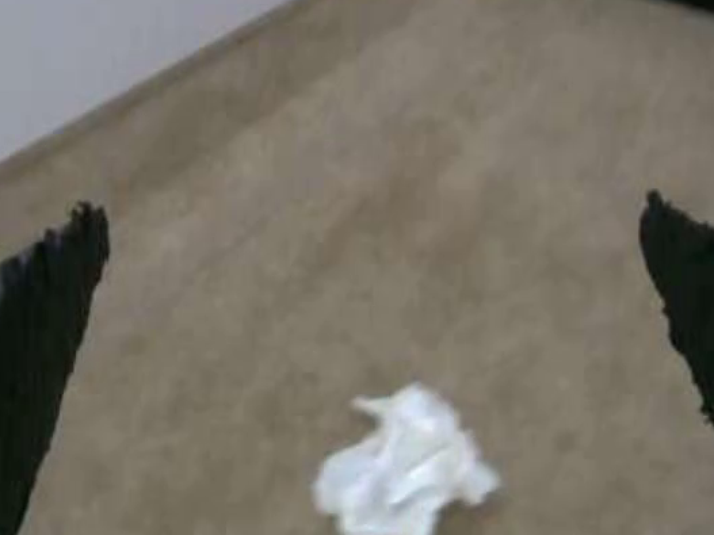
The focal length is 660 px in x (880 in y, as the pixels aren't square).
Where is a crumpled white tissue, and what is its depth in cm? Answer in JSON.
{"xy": [407, 467], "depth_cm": 41.8}
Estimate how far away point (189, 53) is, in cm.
81.2
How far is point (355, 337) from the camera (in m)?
0.522
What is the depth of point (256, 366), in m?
0.506
